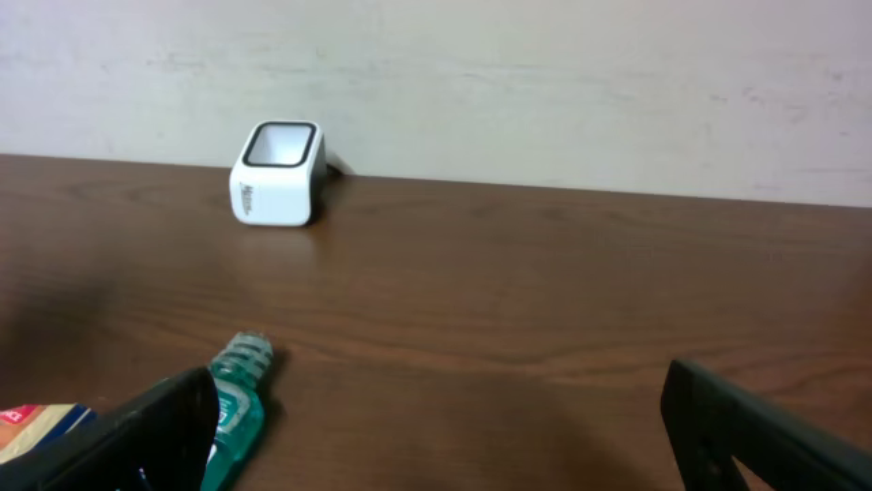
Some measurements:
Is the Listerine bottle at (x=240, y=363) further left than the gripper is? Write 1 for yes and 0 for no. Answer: 1
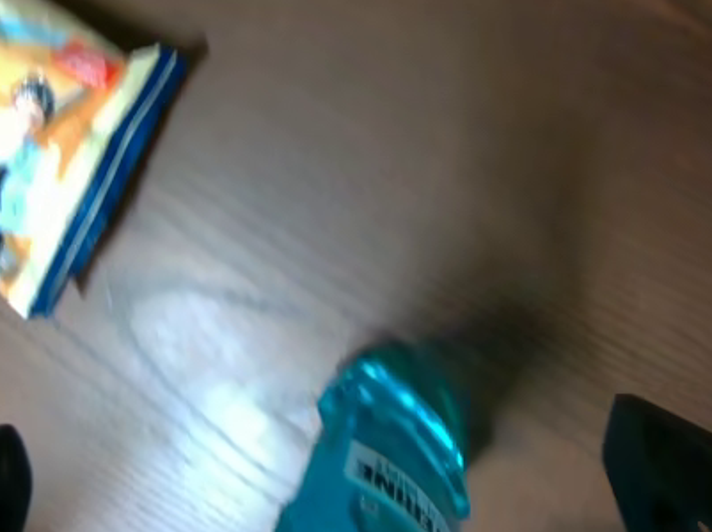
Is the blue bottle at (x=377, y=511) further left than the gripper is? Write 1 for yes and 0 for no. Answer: 0
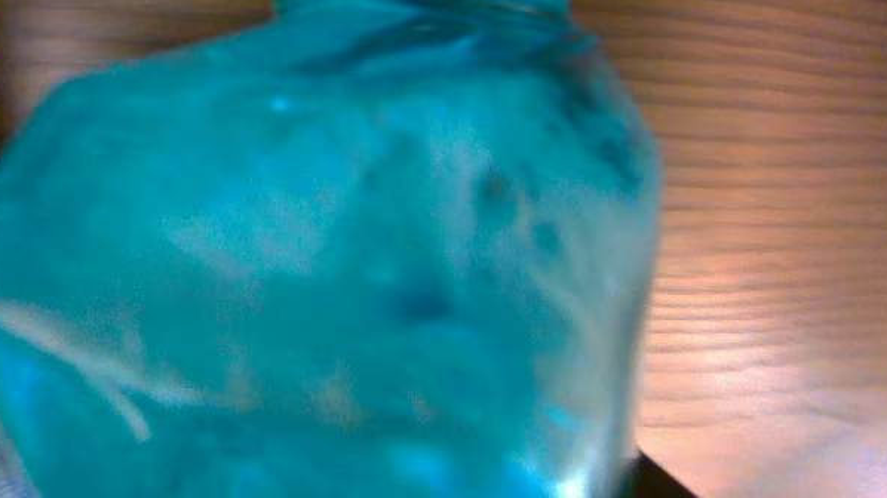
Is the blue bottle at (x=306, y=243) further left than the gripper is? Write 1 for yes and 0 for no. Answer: 1
